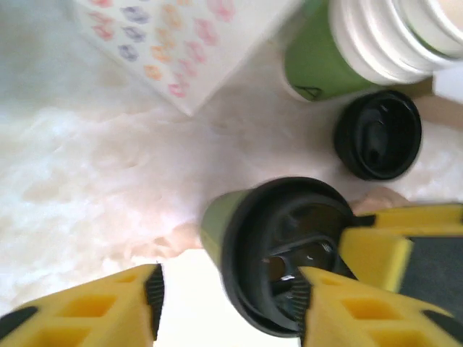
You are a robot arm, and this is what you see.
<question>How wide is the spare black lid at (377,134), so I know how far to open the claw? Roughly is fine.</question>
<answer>around 9 cm</answer>
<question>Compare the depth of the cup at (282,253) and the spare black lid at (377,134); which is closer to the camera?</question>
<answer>the cup</answer>
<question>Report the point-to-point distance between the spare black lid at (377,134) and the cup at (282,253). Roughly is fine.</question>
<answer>around 21 cm</answer>
